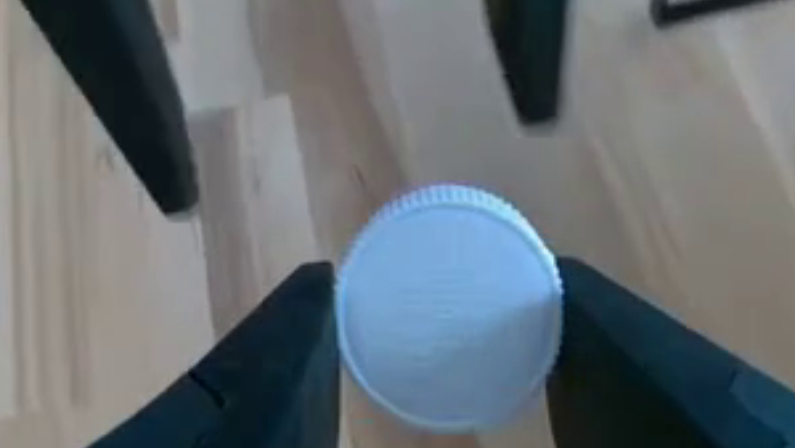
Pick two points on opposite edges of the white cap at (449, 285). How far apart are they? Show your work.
Actual size ≈ 2.7 cm
Edges: (449, 184), (449, 430)
Size in pixels = 430 - 184 = 246 px
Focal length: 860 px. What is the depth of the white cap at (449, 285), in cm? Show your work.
Depth = focal length × actual size / size in pixels = 860 × 2.7 / 246 = 9.4 cm
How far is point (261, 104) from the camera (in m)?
0.365
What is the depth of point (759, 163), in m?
0.327
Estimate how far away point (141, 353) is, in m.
0.322
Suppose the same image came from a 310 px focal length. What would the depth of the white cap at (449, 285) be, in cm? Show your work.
Depth = focal length × actual size / size in pixels = 310 × 2.7 / 246 = 3.4 cm
